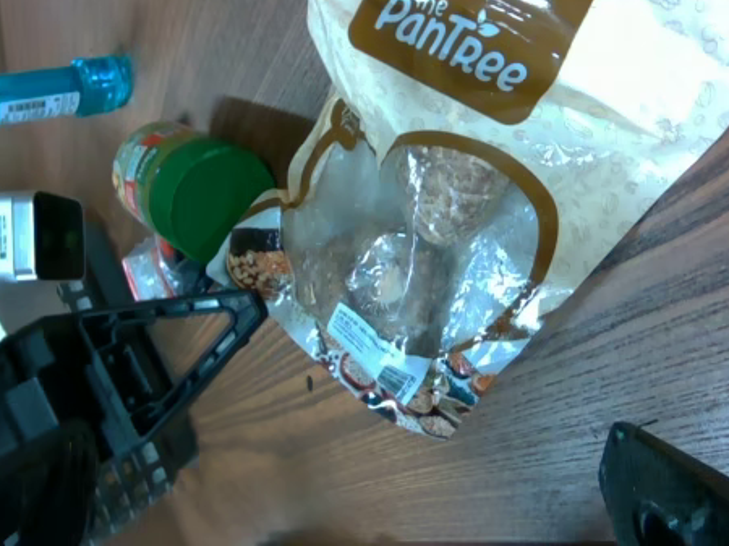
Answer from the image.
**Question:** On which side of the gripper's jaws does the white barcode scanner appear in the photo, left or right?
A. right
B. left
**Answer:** B

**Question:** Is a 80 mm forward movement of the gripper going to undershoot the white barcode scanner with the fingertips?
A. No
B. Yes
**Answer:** B

